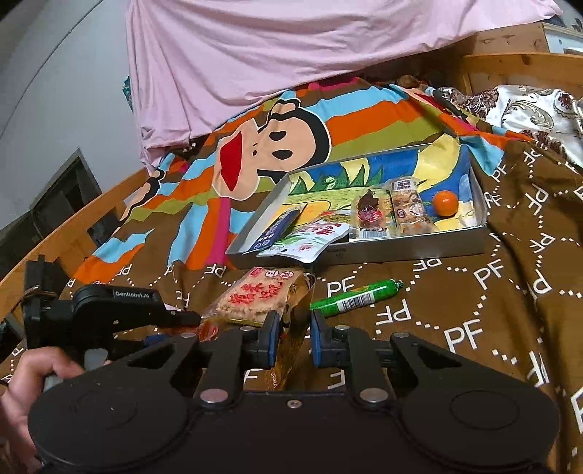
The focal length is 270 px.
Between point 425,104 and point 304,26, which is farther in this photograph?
point 304,26

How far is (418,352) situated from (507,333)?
0.138 m

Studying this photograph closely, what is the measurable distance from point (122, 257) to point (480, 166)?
0.655 m

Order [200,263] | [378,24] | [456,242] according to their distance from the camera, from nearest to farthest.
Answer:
[456,242] < [200,263] < [378,24]

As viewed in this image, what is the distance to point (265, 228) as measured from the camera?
1.538 feet

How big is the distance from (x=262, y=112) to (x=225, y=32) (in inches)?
15.84

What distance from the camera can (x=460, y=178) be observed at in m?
0.318

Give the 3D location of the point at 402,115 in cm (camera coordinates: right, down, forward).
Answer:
(24.5, -30.9, 53.1)

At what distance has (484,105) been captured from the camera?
41.1 centimetres

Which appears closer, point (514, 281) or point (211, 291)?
point (514, 281)

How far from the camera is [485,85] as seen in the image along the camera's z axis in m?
0.498

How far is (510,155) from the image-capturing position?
0.273 meters

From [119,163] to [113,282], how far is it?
1159 mm

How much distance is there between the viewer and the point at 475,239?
224 mm

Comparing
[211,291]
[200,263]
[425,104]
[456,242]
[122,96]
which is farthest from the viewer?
[122,96]

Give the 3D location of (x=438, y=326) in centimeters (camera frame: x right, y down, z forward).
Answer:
(11.5, 6.0, 19.1)

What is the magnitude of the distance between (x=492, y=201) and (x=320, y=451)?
0.347m

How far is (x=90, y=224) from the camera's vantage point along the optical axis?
1.868ft

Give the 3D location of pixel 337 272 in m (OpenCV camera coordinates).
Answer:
(0.049, 0.024, 0.307)

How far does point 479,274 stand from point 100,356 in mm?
351

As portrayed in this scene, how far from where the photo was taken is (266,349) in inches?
3.58

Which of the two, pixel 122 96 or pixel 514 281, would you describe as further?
pixel 122 96

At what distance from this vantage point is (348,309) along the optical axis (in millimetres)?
254
